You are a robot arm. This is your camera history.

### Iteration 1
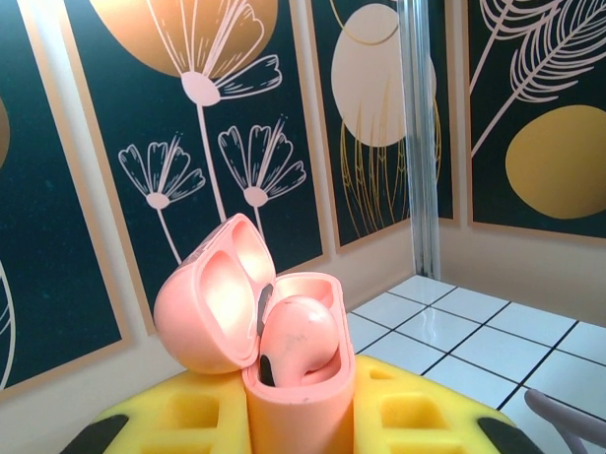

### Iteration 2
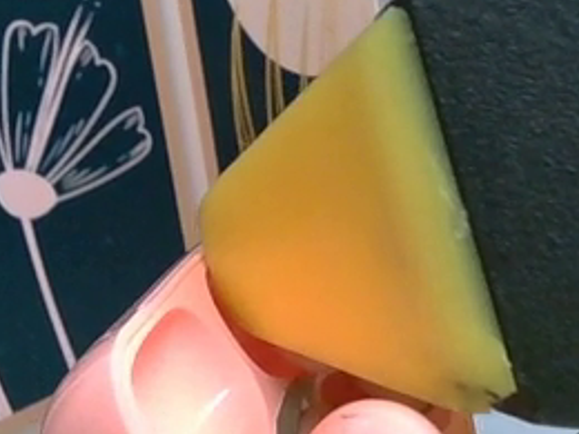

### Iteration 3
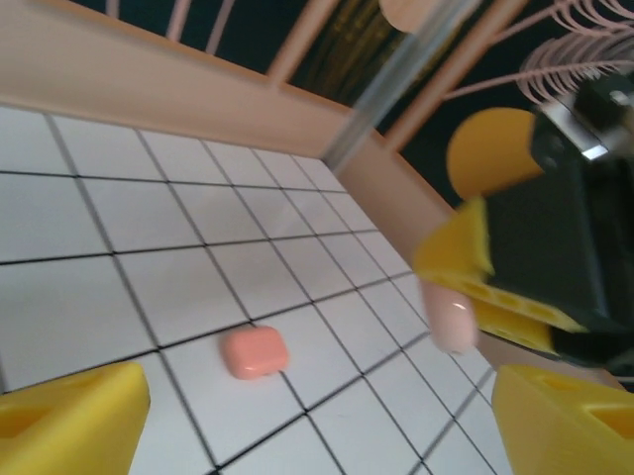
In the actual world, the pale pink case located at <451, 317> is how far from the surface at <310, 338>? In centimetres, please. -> 27.8 cm.
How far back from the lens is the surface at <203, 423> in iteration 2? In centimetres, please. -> 7.6 cm.
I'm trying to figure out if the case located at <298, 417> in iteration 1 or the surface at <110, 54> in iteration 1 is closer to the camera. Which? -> The case located at <298, 417> in iteration 1.
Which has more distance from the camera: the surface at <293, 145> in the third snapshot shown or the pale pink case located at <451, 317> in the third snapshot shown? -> The surface at <293, 145> in the third snapshot shown.
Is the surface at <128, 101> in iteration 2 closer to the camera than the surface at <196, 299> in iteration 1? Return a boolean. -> False
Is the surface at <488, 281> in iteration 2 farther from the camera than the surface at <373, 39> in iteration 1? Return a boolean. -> False
